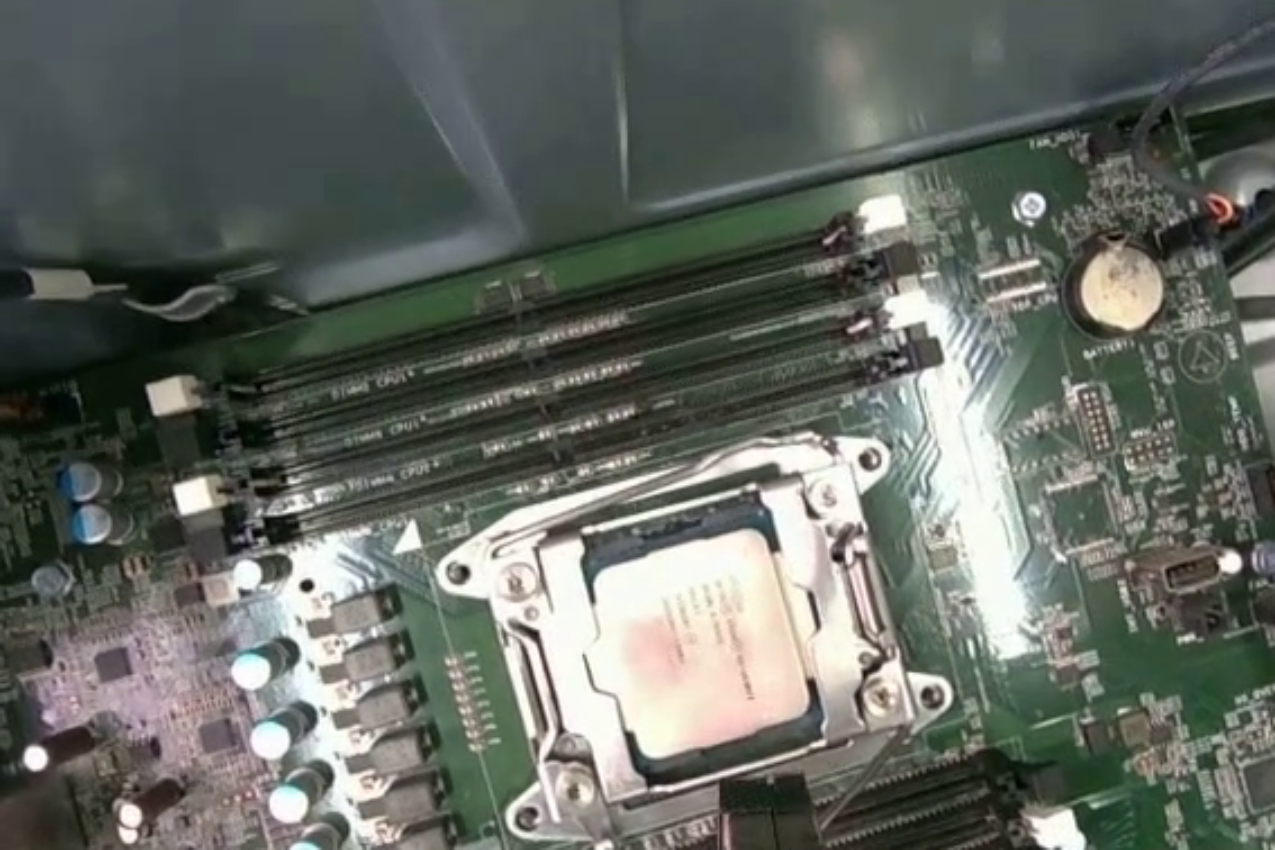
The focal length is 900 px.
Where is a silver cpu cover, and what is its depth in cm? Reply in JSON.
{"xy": [691, 619], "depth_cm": 19.0}
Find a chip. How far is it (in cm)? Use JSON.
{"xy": [1271, 783], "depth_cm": 21.0}
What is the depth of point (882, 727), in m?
0.198
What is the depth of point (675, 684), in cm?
19.0
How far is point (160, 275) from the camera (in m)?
0.161
